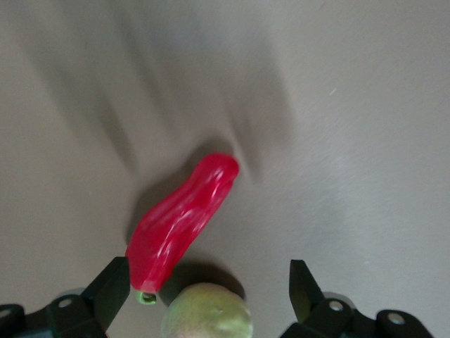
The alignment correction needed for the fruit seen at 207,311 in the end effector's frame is 1 centimeter to the left and 5 centimeters down.
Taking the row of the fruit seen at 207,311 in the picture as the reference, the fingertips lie above it.
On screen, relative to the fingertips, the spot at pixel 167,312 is lower.
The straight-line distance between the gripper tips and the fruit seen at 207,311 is 7 centimeters.
